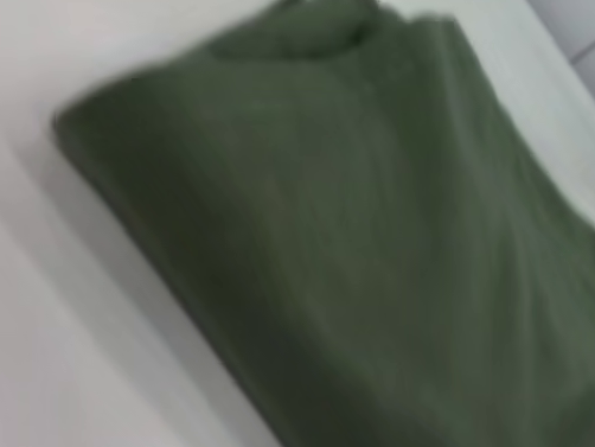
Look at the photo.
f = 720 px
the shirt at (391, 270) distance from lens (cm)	23
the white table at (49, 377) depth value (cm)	17
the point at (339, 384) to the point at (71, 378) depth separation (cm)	3
